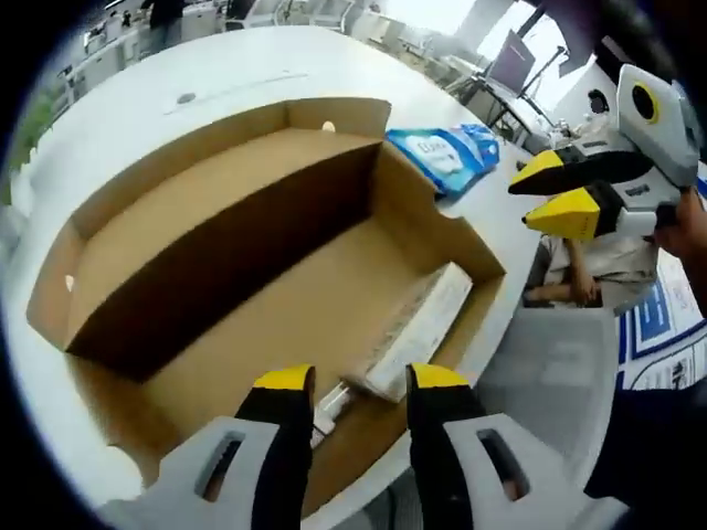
Operator: From this vantage point, how far off is the spot at column 463, row 285?
Robot: Around 17.4 cm.
Operator: the camera and the spot at column 525, row 336 more than 10 cm apart?
Robot: Yes.
Operator: What depth would a depth sensor at the camera report for the spot at column 453, row 392?
Robot: Around 7.1 cm.
Operator: How far does the camera sit from the spot at column 338, row 264?
Robot: Around 21.6 cm.
Operator: please estimate depth for the spot at column 273, row 172
Robot: Around 13.5 cm.
Operator: please estimate depth for the spot at column 352, row 414
Robot: Around 14.7 cm.
Operator: the camera and the spot at column 367, row 286 less than 9 cm apart?
Robot: No.
